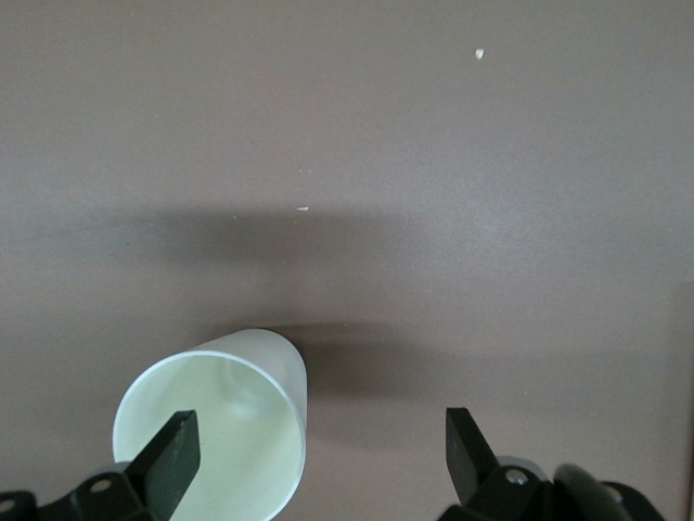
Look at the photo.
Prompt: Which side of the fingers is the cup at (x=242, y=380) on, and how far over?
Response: left 5.0 centimetres

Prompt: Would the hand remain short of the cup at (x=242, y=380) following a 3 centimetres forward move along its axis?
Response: yes

